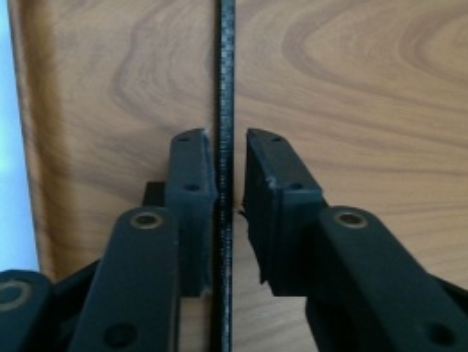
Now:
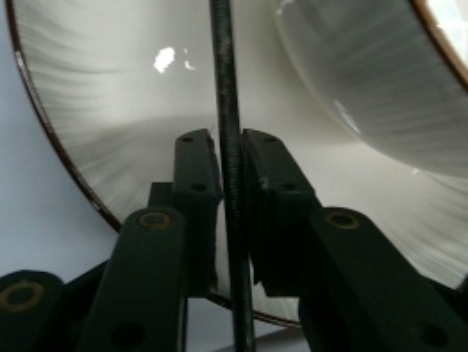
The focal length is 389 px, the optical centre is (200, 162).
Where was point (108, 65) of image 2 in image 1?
out of view
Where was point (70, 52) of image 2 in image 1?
out of view
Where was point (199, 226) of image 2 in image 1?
on the gripper
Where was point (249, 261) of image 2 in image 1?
on the gripper
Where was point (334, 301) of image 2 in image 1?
on the gripper
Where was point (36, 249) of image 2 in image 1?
out of view
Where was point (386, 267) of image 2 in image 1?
on the gripper
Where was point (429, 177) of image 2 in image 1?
out of view
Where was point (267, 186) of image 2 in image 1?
on the gripper
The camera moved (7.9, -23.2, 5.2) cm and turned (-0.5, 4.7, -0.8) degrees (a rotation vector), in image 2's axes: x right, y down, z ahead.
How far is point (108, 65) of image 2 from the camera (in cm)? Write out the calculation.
Match in image 1: out of view, so can't triangulate
Depth ≈ 11.2 cm
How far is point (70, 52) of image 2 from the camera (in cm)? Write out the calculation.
Match in image 1: out of view, so can't triangulate
Depth ≈ 10.3 cm
